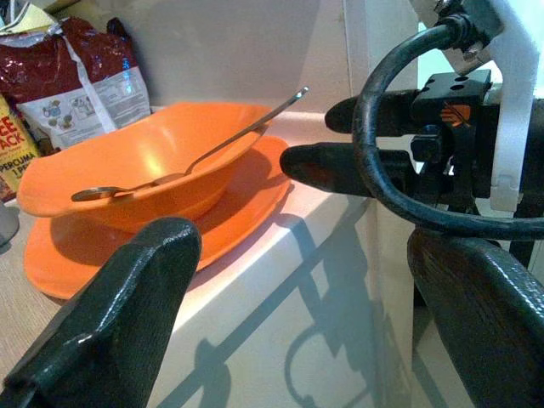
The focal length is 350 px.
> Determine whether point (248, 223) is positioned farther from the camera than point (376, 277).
Nope
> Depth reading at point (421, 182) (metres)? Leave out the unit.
0.149
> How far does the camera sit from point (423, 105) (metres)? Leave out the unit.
0.145
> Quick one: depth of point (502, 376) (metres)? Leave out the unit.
0.064
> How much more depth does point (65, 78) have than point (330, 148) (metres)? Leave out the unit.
0.244
